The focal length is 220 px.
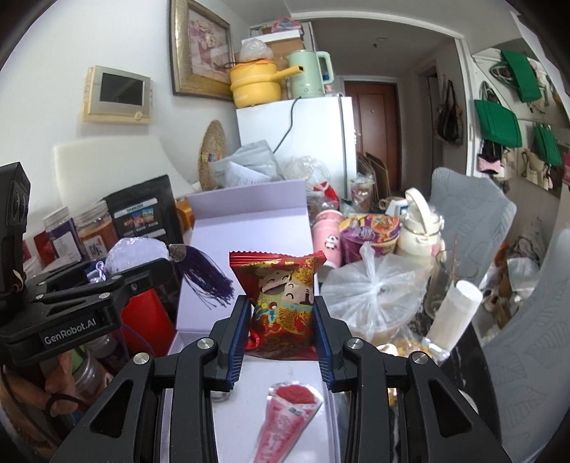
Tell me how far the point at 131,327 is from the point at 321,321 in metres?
0.297

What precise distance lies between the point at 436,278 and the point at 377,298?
0.146 metres

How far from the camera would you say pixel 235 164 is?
20.16 inches

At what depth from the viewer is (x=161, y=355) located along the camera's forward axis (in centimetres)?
28.9

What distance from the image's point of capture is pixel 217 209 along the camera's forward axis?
15.99 inches

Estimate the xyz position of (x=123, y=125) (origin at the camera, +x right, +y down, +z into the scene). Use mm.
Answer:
(-409, -306, 400)

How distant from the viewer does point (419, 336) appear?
27.4 cm

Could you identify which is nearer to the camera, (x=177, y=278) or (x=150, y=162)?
(x=177, y=278)

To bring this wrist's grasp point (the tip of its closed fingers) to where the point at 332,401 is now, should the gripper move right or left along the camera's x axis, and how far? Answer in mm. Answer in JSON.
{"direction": "right", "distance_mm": 56}

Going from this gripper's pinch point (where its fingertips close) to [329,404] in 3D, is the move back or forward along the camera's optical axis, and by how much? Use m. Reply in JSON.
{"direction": "forward", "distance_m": 0.073}

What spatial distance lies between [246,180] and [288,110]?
0.526m

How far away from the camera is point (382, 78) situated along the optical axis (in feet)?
8.241

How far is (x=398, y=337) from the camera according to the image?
0.799 ft

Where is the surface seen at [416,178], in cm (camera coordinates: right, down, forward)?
(203.6, -96.8, 272.8)

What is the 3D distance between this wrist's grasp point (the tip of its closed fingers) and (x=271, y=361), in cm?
22.1

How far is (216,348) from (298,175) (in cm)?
62.3

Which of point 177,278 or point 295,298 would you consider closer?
point 295,298

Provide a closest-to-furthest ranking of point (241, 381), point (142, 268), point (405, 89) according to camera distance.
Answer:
1. point (142, 268)
2. point (241, 381)
3. point (405, 89)

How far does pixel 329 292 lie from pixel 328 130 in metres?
0.756

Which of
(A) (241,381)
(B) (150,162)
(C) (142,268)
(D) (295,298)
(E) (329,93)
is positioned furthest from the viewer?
(E) (329,93)

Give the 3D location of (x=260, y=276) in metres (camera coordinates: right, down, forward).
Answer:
(-0.010, 0.017, 0.110)

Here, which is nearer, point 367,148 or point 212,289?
point 212,289

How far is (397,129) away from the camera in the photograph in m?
2.946

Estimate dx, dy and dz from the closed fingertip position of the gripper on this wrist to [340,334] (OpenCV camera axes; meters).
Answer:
(0.025, 0.002, -0.043)

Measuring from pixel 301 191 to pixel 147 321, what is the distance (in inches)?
13.26

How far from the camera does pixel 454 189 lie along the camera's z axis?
547 mm

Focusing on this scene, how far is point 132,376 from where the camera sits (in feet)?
0.173
